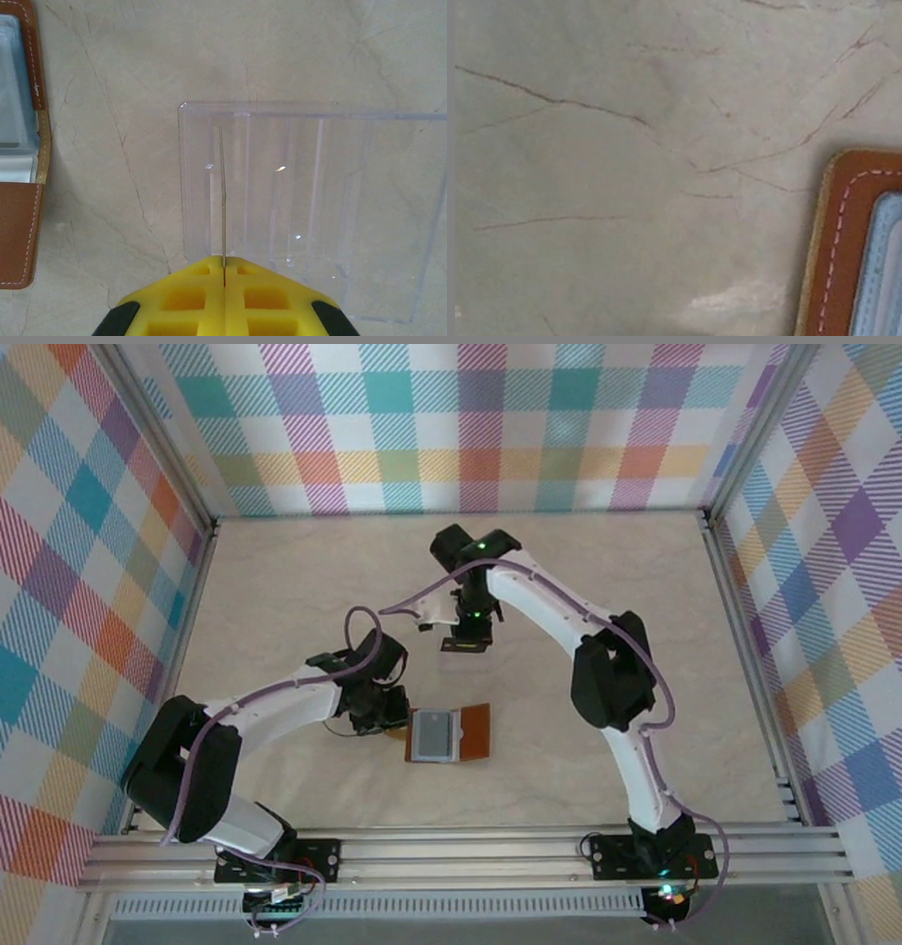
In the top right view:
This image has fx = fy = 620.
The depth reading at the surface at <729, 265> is 111 millimeters.
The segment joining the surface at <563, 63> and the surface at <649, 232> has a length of 31 millimeters.
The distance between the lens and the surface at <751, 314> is 115 millimeters.
